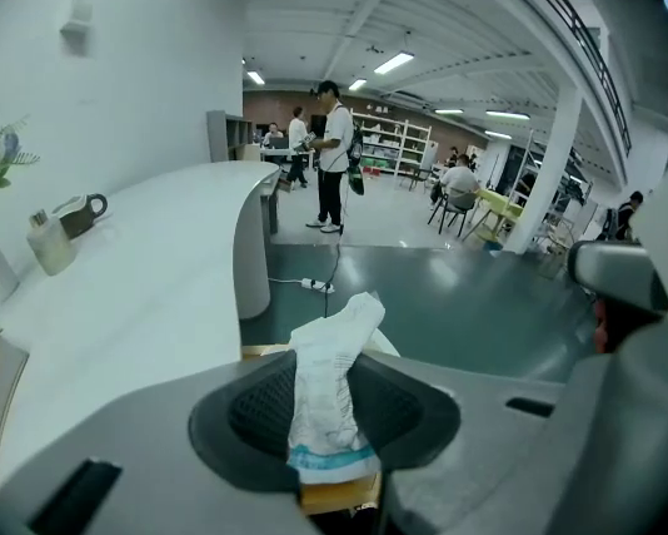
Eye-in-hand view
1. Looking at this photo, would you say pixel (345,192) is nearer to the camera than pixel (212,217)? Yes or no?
no
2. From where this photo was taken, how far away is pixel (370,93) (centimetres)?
about 419 cm
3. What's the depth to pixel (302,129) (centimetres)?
about 311 cm
